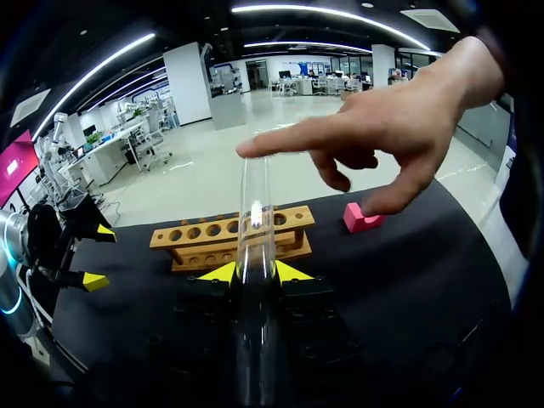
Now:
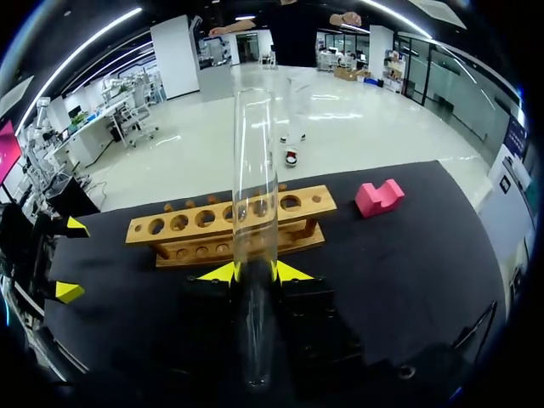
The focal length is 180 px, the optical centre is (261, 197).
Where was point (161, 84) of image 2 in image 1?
[175, 110]
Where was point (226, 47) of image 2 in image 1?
[236, 74]
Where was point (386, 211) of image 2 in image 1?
[372, 226]
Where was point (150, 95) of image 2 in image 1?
[164, 121]
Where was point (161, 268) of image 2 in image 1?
[175, 271]
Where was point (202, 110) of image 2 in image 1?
[215, 137]
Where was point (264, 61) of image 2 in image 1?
[274, 88]
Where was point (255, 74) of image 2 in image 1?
[265, 101]
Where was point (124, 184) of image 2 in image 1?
[138, 206]
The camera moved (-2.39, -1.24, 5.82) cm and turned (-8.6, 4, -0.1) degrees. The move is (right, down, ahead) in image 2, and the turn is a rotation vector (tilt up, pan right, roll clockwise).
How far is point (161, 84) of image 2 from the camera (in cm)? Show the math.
Same point in image 1: (175, 110)
Lens distortion: too large to triangulate
Depth by eye ~ 351.2 cm
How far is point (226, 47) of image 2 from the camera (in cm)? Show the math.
Same point in image 1: (236, 74)
Lens distortion: too large to triangulate
Depth by eye ~ 401.4 cm
